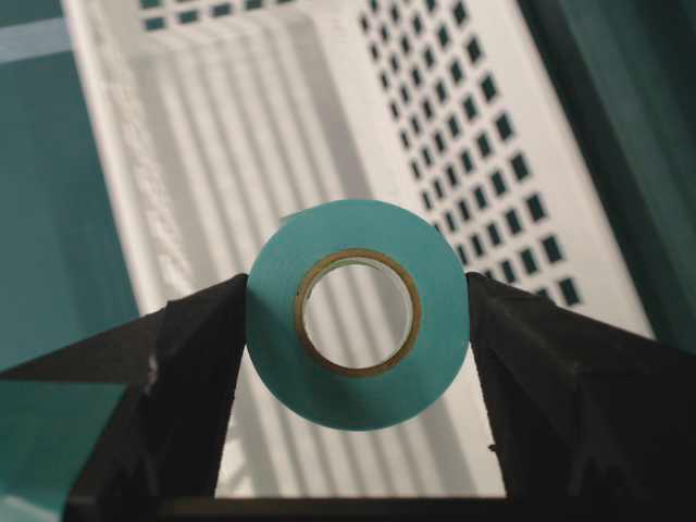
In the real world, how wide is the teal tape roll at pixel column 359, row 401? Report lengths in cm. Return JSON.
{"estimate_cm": 5}
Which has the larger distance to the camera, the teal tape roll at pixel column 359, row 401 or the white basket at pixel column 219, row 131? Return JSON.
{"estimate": "white basket"}
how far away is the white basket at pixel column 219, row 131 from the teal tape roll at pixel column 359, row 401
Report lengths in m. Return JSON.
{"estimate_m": 0.22}
